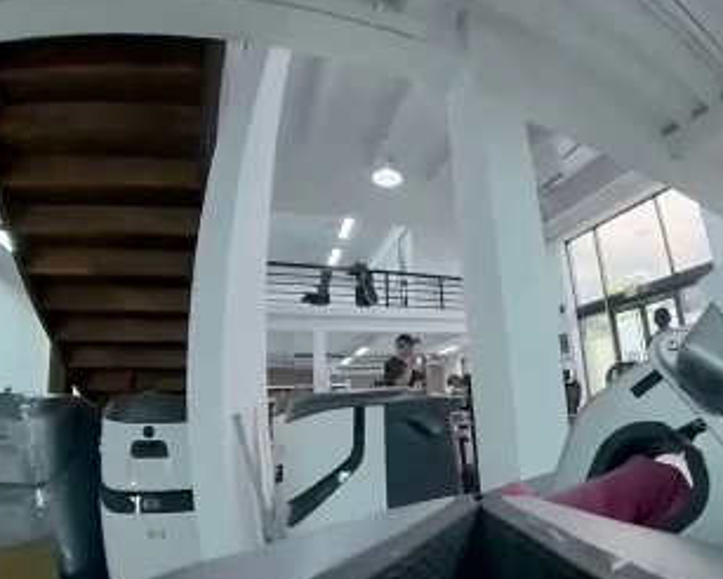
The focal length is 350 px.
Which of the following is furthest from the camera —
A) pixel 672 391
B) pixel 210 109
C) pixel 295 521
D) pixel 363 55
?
pixel 210 109

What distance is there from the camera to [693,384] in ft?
0.289

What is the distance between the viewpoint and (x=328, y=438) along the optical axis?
126.9cm

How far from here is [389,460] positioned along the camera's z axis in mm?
1250

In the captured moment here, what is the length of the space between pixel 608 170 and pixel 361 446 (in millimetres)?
6235

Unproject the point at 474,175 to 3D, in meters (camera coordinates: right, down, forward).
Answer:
(0.394, -0.426, 1.229)

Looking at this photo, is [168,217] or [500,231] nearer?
[500,231]

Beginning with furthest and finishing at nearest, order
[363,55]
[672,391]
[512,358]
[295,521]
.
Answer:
[363,55] > [295,521] > [512,358] > [672,391]

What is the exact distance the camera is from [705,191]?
6.291 feet

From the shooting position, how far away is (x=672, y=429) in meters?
0.100

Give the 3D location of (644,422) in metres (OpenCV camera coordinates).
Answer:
(0.116, 0.056, 0.111)

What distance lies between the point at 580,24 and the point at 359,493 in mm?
2272

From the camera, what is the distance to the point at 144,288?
2.274m

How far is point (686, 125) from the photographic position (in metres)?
1.593

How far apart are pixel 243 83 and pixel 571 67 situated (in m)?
1.577

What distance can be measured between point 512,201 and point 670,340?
114.0cm

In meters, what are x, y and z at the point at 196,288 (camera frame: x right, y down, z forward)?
(-0.482, -0.008, 1.058)

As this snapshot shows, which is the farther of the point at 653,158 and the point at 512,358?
the point at 653,158

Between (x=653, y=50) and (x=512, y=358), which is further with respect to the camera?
(x=653, y=50)

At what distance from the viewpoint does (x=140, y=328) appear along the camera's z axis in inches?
94.02

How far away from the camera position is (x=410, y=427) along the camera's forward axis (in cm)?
129.6

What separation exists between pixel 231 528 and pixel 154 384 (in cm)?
209.0
